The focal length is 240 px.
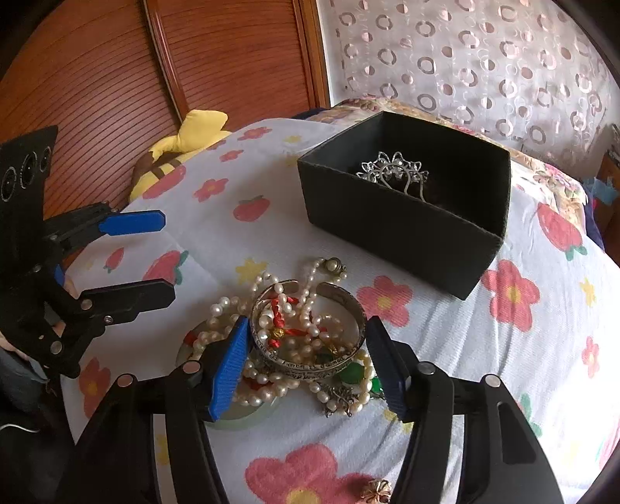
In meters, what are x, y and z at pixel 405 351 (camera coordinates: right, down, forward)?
(0.037, 0.034, 0.081)

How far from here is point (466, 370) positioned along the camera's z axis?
0.100 meters

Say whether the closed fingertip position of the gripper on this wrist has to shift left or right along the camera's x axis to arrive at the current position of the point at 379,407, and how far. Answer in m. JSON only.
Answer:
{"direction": "right", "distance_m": 0.034}

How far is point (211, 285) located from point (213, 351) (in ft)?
0.287

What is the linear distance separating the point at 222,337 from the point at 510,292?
0.614 ft

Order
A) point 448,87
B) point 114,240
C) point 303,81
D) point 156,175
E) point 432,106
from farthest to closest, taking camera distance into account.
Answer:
point 432,106 → point 448,87 → point 303,81 → point 156,175 → point 114,240

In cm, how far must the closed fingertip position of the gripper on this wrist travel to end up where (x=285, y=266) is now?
5.0

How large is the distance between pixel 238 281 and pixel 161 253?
0.321 feet

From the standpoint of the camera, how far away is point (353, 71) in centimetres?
153.9

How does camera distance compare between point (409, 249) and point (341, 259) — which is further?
point (341, 259)

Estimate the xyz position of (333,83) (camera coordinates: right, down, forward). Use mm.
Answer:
(226, -1627, 1735)

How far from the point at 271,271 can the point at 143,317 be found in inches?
4.37

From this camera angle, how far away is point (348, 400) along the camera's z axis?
0.333ft

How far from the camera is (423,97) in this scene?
1382mm

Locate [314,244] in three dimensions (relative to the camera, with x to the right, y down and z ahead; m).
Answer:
(0.004, -0.012, 0.172)

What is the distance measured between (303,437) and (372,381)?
0.045 m

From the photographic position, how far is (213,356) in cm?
8.1

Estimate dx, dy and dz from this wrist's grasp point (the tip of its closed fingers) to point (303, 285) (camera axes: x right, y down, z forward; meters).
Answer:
(-0.005, -0.022, 0.014)

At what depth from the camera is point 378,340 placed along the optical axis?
0.093 m

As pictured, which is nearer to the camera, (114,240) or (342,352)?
(342,352)

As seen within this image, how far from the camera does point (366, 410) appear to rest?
10.0 cm

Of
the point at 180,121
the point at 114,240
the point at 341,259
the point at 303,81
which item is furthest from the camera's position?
the point at 303,81

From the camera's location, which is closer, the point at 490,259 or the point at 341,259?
the point at 490,259

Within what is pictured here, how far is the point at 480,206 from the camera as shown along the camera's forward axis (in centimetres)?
15.9

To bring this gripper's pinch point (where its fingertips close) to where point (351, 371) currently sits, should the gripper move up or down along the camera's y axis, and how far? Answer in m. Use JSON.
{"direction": "down", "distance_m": 0.019}

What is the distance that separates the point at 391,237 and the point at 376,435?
10.8 cm

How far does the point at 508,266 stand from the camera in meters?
0.133
